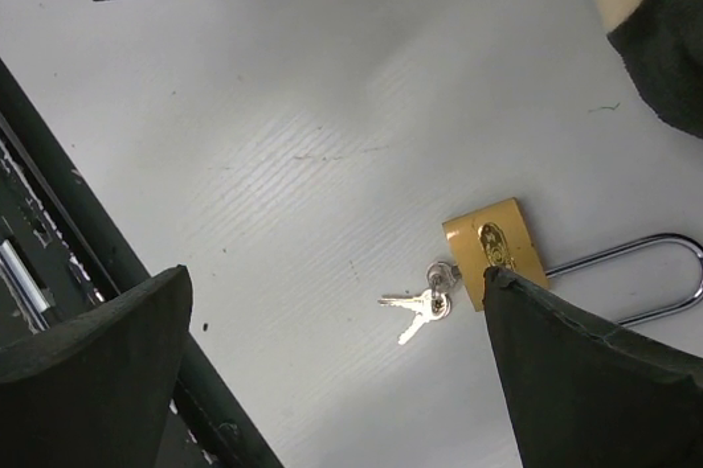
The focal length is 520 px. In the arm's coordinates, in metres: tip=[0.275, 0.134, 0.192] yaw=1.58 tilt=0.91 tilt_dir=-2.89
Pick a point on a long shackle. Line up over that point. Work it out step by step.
Long shackle: pixel (640, 278)
Going straight down, the gripper lands at: (425, 241)
Error right in the image ≈ 0.122 m
Error up in the image ≈ -0.019 m
Image right, in the arm's axes = (cos(yaw), sin(yaw)) = (cos(1.58), sin(1.58)) = (-0.009, 1.000)
Image up, in the arm's axes = (-sin(yaw), cos(yaw)) = (-1.000, -0.009)
Move = error right * image right + error up * image up = 0.122 * (-0.009, 1.000) + (-0.019) * (-1.000, -0.009) = (0.018, 0.122) m
New position = tip + move = (0.275, 0.134) + (0.018, 0.122) = (0.293, 0.256) m
Length of the move = sqrt(0.018^2 + 0.122^2) = 0.123 m
Already lined up (within 0.02 m)? 0.123 >= 0.02, so no
